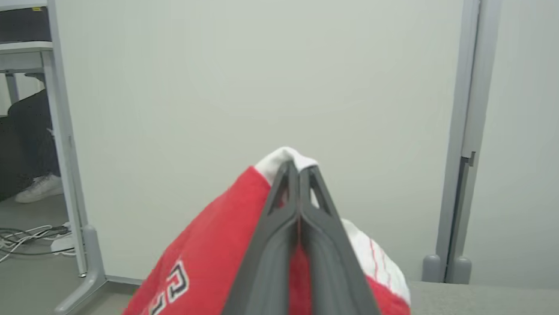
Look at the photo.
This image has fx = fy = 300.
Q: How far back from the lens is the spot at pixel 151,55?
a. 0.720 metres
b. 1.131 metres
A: a
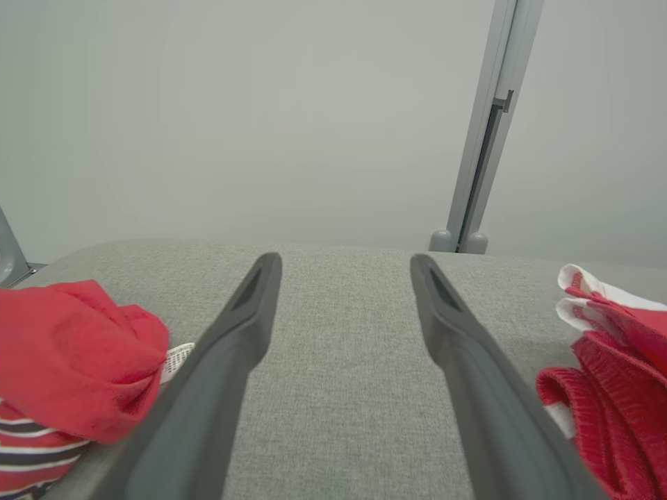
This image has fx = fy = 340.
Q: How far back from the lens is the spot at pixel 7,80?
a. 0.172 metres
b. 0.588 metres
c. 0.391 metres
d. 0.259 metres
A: b
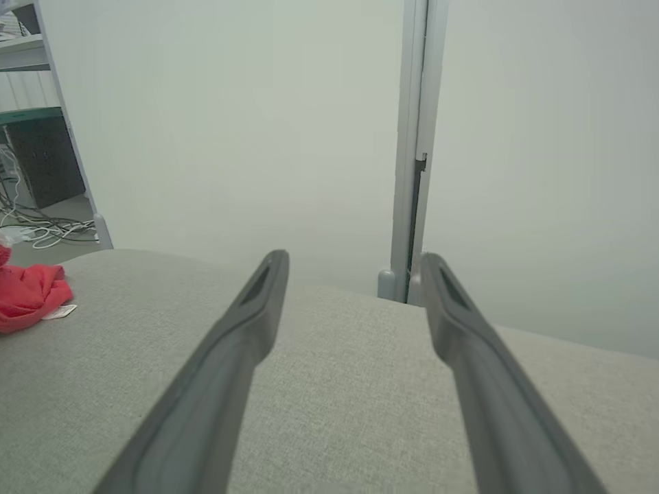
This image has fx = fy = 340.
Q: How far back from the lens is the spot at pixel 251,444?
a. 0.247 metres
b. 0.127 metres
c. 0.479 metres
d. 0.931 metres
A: a
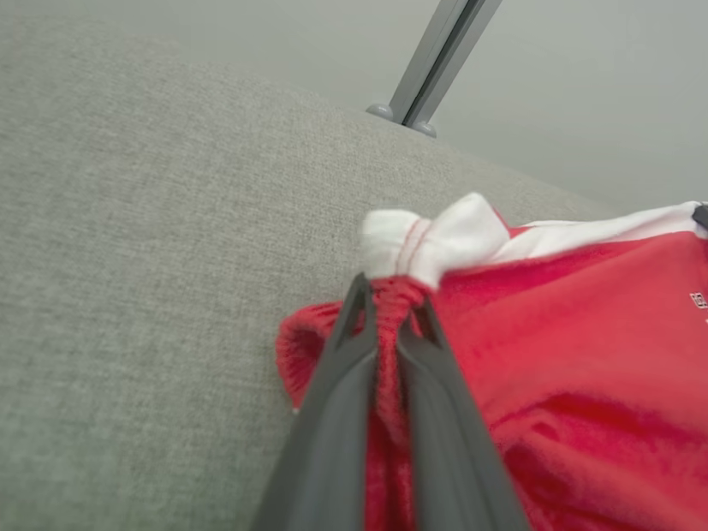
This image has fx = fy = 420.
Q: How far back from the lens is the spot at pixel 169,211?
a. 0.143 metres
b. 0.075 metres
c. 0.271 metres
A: a
